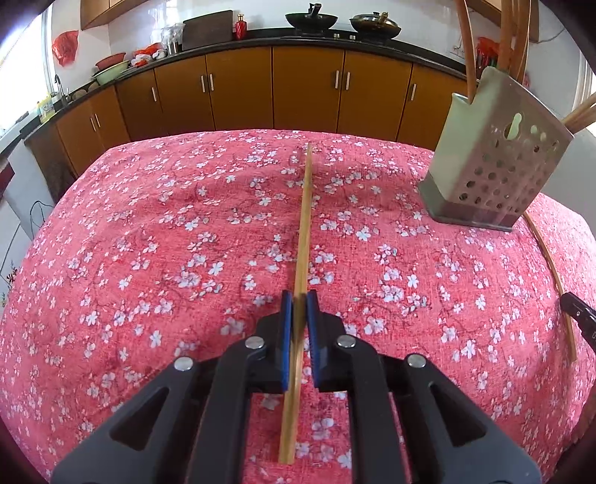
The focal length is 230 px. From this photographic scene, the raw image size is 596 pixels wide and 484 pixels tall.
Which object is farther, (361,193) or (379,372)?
(361,193)

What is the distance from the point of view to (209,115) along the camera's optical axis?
1182 millimetres

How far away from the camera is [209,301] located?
126 millimetres

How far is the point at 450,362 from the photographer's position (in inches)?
3.98

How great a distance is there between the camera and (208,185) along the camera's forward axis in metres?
0.188

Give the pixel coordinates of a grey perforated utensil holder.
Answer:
(495, 164)

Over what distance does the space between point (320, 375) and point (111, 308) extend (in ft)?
0.473

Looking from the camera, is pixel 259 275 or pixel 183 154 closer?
pixel 259 275

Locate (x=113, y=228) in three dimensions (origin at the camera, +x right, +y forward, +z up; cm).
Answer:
(-16.8, 15.9, 1.4)

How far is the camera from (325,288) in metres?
0.135

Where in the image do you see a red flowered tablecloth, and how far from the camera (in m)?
[149,261], 0.142 m

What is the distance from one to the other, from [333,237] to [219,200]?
100mm

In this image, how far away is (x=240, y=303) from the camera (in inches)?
4.98

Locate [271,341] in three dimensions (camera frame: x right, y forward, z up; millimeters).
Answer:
(-10, 81, -37)

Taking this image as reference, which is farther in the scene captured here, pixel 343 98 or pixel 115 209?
pixel 343 98

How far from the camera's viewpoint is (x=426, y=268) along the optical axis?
0.472 feet

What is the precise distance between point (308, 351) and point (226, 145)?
0.776 ft

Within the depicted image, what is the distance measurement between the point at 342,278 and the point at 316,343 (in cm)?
6.5

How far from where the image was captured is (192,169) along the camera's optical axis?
0.695 feet
